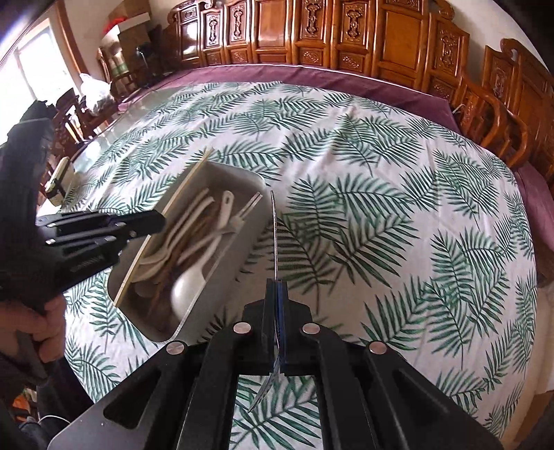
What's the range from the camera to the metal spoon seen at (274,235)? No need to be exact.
245 millimeters
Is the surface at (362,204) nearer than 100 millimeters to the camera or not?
no
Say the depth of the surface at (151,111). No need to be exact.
526 millimeters
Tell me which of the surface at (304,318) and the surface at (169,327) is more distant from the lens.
the surface at (169,327)
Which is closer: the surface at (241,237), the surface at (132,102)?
the surface at (241,237)
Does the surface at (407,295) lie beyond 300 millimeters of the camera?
no
